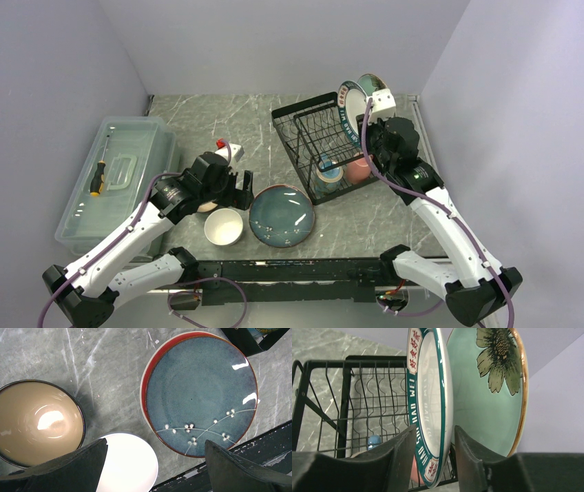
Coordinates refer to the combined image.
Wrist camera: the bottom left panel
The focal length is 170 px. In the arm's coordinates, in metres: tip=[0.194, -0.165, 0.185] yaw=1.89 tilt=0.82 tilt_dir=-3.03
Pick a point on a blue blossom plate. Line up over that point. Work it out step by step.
Blue blossom plate: pixel (200, 391)
Where the gripper would land: (138, 424)
Error right in the image ≈ 0.111 m
Error up in the image ≈ 0.063 m
Image right, in the arm's axes = (cos(yaw), sin(yaw)) = (cos(1.89), sin(1.89)) = (-0.314, 0.949)
Image up, in the arm's axes = (-sin(yaw), cos(yaw)) = (-0.949, -0.314)
Move = error right · image right + error up · image up = 0.111 · (-0.314, 0.949) + 0.063 · (-0.949, -0.314) = (-0.095, 0.086) m
New position = tip + move = (0.194, -0.165) + (-0.095, 0.086) = (0.099, -0.079) m
Length of the move = √((-0.095)² + 0.086²) = 0.128 m
Lined up to begin with (within 0.02 m)? 0.128 ≥ 0.02, so no
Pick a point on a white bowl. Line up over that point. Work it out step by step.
White bowl: pixel (130, 467)
Where the gripper would land: (138, 424)
Error right in the image ≈ -0.018 m
Error up in the image ≈ -0.069 m
Image right, in the arm's axes = (cos(yaw), sin(yaw)) = (cos(1.89), sin(1.89)) = (-0.314, 0.949)
Image up, in the arm's axes = (-sin(yaw), cos(yaw)) = (-0.949, -0.314)
Move = error right · image right + error up · image up = -0.018 · (-0.314, 0.949) + (-0.069) · (-0.949, -0.314) = (0.071, 0.005) m
New position = tip + move = (0.194, -0.165) + (0.071, 0.005) = (0.265, -0.160) m
Length of the move = √(0.071² + 0.005²) = 0.071 m
Lined up to begin with (within 0.02 m)? 0.071 ≥ 0.02, so no
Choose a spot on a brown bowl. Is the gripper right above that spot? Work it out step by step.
Brown bowl: pixel (37, 421)
Where the gripper would land: (138, 424)
Error right in the image ≈ -0.164 m
Error up in the image ≈ 0.008 m
Image right, in the arm's axes = (cos(yaw), sin(yaw)) = (cos(1.89), sin(1.89)) = (-0.314, 0.949)
Image up, in the arm's axes = (-sin(yaw), cos(yaw)) = (-0.949, -0.314)
Move = error right · image right + error up · image up = -0.164 · (-0.314, 0.949) + 0.008 · (-0.949, -0.314) = (0.044, -0.158) m
New position = tip + move = (0.194, -0.165) + (0.044, -0.158) = (0.238, -0.323) m
Length of the move = √(0.044² + (-0.158)²) = 0.164 m
Lined up (within 0.02 m)? 0.164 ≥ 0.02, so no
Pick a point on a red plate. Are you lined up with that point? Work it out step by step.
Red plate: pixel (148, 368)
Where the gripper would land: (138, 424)
Error right in the image ≈ 0.013 m
Error up in the image ≈ 0.096 m
Image right, in the arm's axes = (cos(yaw), sin(yaw)) = (cos(1.89), sin(1.89)) = (-0.314, 0.949)
Image up, in the arm's axes = (-sin(yaw), cos(yaw)) = (-0.949, -0.314)
Move = error right · image right + error up · image up = 0.013 · (-0.314, 0.949) + 0.096 · (-0.949, -0.314) = (-0.095, -0.018) m
New position = tip + move = (0.194, -0.165) + (-0.095, -0.018) = (0.099, -0.183) m
Length of the move = √((-0.095)² + (-0.018)²) = 0.097 m
Lined up (within 0.02 m)? 0.097 ≥ 0.02, so no
